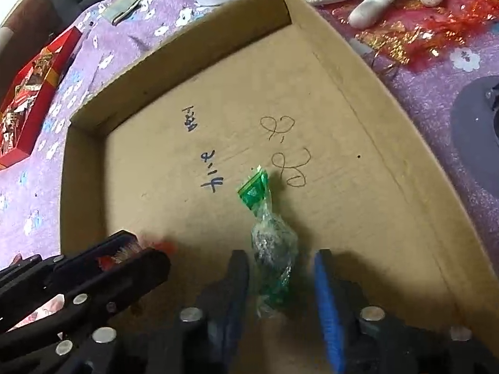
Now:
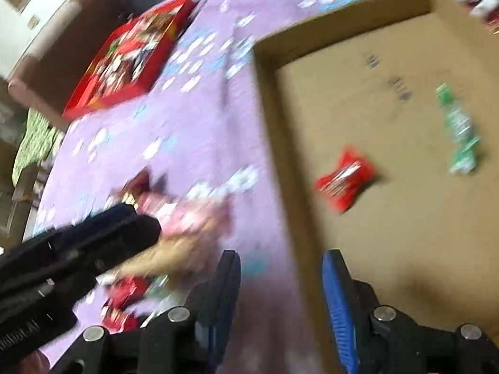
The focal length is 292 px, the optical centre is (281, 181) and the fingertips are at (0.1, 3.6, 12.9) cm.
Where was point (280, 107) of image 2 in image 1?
[101, 189]
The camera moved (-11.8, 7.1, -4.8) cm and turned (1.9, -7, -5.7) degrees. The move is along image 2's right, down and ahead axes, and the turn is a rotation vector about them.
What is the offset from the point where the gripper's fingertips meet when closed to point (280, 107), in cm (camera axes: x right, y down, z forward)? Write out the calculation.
In image 1: (101, 189)
Lens distortion: too large to triangulate
Depth: about 26.2 cm
Right of the camera: about -0.1 cm
Down from the camera: about -6.8 cm
Offset = (right, down, depth) - fingertips = (-0.1, -6.8, 26.2) - (0.1, 3.6, 12.9) = (-0.2, -10.4, 13.3) cm
Between the fingers? no
